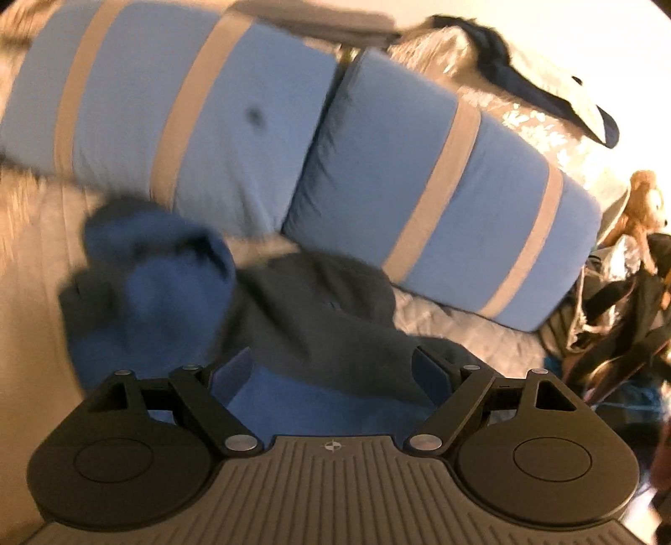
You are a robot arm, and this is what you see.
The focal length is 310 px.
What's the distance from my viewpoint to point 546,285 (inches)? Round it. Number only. 19
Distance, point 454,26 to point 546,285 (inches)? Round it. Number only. 21
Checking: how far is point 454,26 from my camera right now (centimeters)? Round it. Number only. 39
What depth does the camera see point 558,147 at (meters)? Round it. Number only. 0.46
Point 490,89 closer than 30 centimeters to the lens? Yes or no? No.
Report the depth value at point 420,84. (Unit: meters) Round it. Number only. 0.36
